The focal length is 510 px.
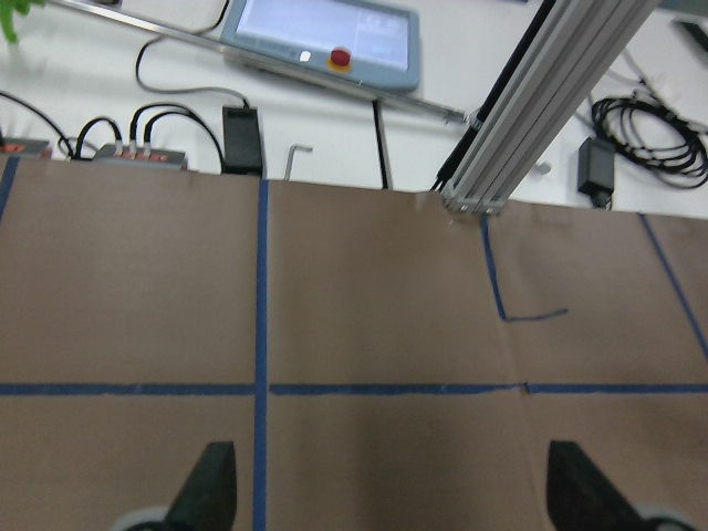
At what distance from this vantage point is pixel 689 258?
2.112 feet

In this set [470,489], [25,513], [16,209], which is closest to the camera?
[25,513]

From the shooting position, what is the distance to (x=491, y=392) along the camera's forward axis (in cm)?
48.7

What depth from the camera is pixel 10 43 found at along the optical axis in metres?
0.665

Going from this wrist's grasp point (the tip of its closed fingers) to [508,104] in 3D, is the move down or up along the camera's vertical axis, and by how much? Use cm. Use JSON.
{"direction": "up", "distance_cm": 20.4}

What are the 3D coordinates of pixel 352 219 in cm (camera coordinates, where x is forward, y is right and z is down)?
(55.1, -0.5, -5.2)

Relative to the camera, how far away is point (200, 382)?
430 mm

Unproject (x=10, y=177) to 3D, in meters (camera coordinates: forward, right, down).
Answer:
(0.483, -0.327, -0.085)

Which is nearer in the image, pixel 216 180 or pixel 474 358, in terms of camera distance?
pixel 474 358

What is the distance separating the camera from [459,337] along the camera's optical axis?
50.9 centimetres

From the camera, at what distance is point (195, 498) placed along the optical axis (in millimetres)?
114

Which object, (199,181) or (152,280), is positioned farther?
(199,181)

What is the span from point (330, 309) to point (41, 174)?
30.7cm

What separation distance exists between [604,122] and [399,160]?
404 millimetres

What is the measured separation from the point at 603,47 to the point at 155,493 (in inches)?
19.13

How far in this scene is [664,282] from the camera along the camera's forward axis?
61.3 cm

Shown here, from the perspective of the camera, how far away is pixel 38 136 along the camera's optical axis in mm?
595

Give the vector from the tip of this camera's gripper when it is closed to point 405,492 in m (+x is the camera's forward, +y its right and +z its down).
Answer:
(0.263, 0.028, 0.128)

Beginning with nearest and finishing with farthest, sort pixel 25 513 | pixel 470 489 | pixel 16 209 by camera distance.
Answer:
pixel 25 513
pixel 470 489
pixel 16 209

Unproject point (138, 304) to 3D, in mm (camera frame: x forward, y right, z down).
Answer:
(451, -191, 33)

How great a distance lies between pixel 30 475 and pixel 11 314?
5.22 inches

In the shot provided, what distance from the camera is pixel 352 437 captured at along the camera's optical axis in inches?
17.18

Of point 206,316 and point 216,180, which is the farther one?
point 216,180

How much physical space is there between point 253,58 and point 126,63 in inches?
6.89

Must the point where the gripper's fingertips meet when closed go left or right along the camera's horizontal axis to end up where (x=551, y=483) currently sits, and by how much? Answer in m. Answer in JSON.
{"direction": "right", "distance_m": 0.042}

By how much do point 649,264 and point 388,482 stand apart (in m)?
0.424

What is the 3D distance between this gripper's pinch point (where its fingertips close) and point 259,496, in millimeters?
280
